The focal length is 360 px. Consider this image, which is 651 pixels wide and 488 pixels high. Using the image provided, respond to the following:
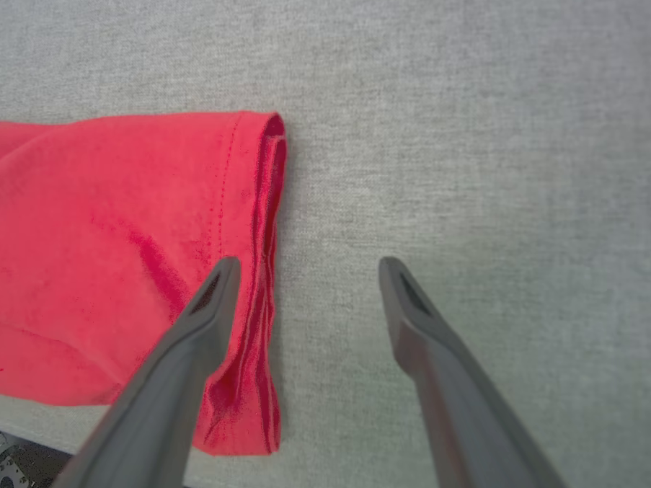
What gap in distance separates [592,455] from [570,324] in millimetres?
43

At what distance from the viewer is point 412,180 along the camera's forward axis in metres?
0.13

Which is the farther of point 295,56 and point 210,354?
point 295,56

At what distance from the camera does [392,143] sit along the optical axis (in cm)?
13.2

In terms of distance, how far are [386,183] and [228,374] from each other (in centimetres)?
9.4

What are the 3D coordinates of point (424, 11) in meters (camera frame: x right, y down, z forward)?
(0.038, -0.088, 0.135)

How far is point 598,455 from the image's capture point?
4.48 inches

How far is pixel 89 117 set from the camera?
0.16 metres

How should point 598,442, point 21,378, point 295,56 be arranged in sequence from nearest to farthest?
point 598,442 < point 295,56 < point 21,378

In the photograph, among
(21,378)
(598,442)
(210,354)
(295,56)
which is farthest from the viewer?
(21,378)

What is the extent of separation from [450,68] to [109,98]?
149 millimetres

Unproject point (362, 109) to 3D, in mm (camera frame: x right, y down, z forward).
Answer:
(14, -51, 135)

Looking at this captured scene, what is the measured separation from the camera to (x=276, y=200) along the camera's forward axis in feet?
0.44

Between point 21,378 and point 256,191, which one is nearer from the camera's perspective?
point 256,191

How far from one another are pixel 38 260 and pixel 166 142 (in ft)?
0.30

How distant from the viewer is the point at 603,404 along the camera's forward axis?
11.4 centimetres

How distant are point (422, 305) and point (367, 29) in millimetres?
112

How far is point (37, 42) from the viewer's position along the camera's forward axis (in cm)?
17.4

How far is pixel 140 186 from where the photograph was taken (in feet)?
0.46

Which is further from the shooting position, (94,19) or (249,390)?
(94,19)

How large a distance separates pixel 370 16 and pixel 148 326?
0.512ft

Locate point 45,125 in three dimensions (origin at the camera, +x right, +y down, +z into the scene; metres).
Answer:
(-0.134, -0.057, 0.158)

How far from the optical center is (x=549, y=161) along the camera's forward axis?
4.81 inches
